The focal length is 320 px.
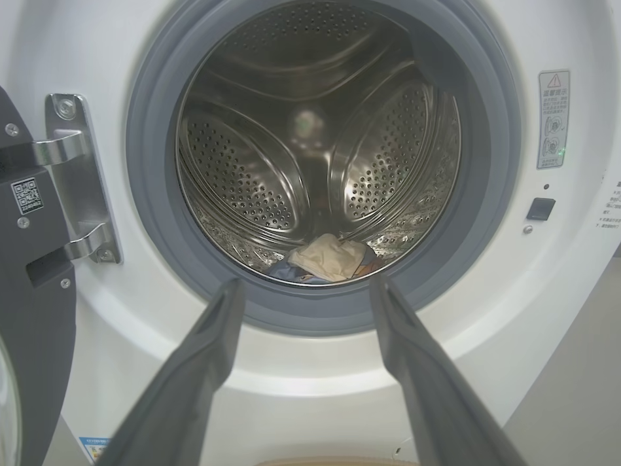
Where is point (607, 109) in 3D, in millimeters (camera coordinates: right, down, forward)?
(235, -98, 239)

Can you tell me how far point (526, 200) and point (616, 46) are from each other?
132mm

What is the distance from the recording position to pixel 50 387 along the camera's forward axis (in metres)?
0.22

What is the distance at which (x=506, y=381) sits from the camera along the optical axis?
1.304 ft

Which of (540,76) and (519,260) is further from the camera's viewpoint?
(519,260)

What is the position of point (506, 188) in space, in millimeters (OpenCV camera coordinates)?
(174, -39, 280)

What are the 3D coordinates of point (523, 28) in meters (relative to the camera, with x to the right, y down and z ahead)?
(0.152, -0.146, 0.217)

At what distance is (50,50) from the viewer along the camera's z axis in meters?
0.20

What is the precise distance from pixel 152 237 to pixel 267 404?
0.24 metres

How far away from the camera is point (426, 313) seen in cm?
35.3

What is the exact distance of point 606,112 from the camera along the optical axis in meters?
0.24

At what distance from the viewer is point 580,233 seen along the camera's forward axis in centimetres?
29.2

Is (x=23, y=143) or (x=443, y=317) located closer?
(x=23, y=143)

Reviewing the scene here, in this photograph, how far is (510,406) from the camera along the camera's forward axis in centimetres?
42.9

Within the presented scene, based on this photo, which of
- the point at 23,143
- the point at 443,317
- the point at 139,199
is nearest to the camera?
the point at 23,143

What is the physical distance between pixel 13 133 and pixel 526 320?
0.46 m

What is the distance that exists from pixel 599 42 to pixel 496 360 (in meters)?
0.33

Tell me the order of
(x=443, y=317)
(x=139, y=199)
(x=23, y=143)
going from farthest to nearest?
(x=443, y=317) → (x=139, y=199) → (x=23, y=143)

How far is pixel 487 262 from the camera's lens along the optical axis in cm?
32.5

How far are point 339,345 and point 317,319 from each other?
50 mm

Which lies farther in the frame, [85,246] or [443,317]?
[443,317]

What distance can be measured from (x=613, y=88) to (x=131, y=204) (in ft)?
1.27

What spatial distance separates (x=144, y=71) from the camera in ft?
0.70
